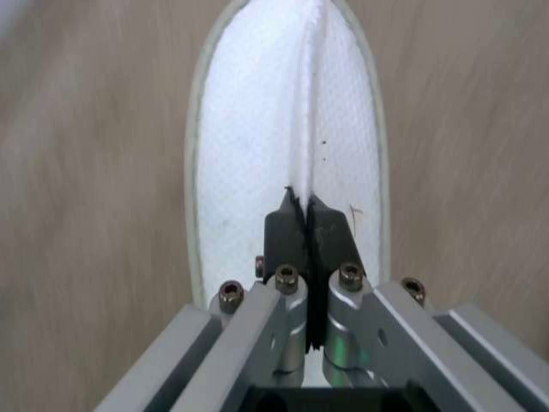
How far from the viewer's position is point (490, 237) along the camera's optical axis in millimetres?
261

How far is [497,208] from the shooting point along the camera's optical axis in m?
0.270

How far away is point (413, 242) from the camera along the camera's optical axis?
27.3cm

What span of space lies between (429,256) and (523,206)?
0.097 m

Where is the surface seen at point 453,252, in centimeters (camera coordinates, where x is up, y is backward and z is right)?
(-3.3, -26.4, 16.9)

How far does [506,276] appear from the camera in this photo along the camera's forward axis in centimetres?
24.5

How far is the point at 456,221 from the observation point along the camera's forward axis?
0.273 metres

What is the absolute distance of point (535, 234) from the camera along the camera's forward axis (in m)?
0.254

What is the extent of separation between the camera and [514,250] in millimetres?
252

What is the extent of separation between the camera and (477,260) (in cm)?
25.6

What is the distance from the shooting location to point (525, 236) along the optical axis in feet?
0.837

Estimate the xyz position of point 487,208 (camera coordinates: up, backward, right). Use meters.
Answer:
(-0.001, -0.272, 0.208)

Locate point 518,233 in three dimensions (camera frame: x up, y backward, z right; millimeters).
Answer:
(-19, -258, 225)
